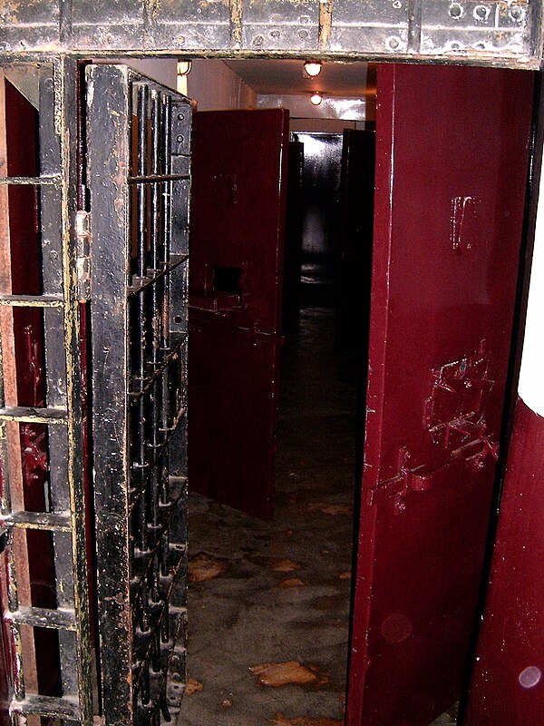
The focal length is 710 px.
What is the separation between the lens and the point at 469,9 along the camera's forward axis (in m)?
1.38

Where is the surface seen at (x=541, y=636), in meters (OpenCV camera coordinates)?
(0.63, 0.64, 1.65)

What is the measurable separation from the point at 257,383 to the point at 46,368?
2.32 meters

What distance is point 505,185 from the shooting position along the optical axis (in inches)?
88.0

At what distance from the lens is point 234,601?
334 centimetres

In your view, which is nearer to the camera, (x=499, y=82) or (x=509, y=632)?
(x=509, y=632)

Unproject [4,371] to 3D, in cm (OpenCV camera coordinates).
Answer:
(-65, 2, 171)

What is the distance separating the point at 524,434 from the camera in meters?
1.65

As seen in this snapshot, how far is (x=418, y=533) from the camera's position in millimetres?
2264

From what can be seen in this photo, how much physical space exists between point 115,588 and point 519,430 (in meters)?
1.06

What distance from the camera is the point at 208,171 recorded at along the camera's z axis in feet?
13.0

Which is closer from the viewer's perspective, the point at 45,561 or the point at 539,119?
the point at 539,119

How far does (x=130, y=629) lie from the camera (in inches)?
70.2

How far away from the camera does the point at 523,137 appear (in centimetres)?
228

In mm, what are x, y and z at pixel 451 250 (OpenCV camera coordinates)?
(528, -331, 2076)

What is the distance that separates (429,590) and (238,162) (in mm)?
2430

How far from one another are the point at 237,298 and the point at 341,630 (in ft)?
5.97

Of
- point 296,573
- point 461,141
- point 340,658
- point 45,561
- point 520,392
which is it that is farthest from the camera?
point 296,573

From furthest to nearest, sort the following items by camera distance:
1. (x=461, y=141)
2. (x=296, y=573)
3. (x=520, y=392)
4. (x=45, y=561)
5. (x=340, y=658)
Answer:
1. (x=296, y=573)
2. (x=340, y=658)
3. (x=45, y=561)
4. (x=461, y=141)
5. (x=520, y=392)

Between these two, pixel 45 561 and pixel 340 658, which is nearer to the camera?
pixel 45 561

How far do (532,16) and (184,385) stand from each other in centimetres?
151

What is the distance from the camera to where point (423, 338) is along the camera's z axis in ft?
6.78

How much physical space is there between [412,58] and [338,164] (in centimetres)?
944
